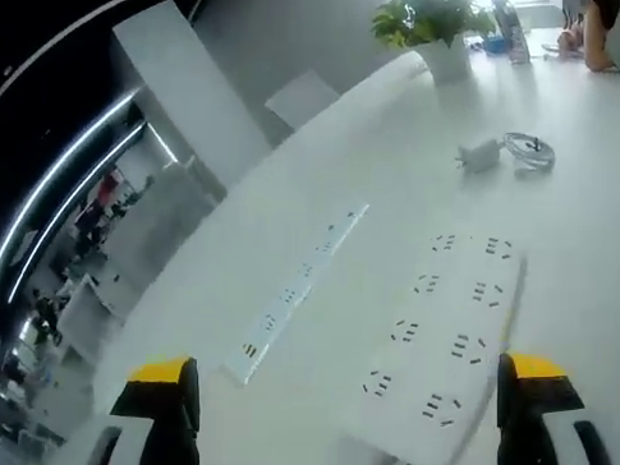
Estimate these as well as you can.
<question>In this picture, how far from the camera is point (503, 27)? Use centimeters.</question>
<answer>46.4 centimeters.</answer>
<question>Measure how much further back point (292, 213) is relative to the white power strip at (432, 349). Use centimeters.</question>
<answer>27.4 centimeters.</answer>
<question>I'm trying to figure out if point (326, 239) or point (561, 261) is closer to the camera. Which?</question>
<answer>Point (561, 261).</answer>
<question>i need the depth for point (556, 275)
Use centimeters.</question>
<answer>15.8 centimeters.</answer>
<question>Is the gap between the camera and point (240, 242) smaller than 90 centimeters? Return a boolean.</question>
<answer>True</answer>
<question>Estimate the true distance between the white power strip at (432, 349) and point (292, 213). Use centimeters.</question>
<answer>31.5 centimeters.</answer>
